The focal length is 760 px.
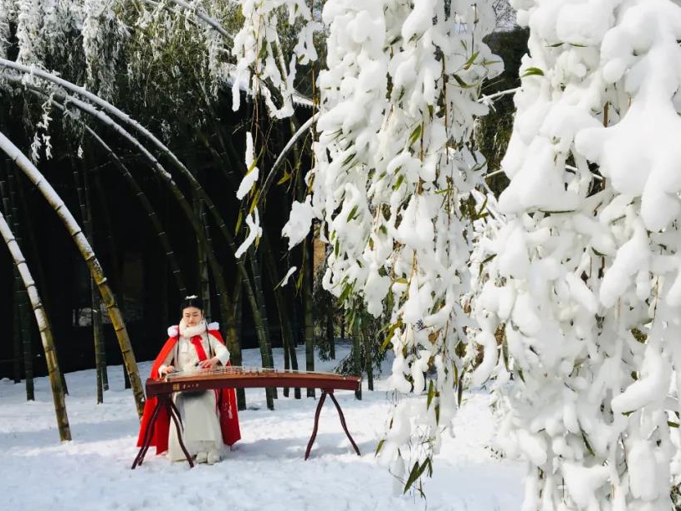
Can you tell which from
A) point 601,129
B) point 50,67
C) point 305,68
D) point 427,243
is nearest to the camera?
point 601,129

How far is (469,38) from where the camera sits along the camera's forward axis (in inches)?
63.5

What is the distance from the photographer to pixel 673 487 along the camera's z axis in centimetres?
418

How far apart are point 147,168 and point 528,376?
10.9 metres

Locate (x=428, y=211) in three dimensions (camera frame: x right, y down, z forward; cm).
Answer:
(18, -9, 155)

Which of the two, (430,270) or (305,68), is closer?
(430,270)

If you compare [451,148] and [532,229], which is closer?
[532,229]

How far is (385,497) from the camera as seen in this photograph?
4.91 m

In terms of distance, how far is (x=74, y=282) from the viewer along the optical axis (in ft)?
37.7

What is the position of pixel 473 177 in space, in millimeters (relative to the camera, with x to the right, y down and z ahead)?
(301, -176, 1701)

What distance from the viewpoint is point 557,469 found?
1.31m

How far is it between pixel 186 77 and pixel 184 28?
592mm

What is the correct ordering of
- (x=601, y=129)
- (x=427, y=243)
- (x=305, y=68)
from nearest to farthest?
(x=601, y=129)
(x=427, y=243)
(x=305, y=68)

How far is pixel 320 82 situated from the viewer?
1.75m

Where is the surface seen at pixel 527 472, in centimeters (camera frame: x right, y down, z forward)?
(34, 39, 137)

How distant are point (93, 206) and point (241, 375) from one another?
666 centimetres

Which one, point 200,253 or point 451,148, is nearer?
point 451,148

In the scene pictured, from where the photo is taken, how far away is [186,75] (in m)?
7.95

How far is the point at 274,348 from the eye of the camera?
14696 millimetres

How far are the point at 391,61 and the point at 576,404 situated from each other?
75 cm

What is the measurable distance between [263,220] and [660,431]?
11492 millimetres

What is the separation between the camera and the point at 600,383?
1.18m

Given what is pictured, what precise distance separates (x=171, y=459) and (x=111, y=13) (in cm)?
408
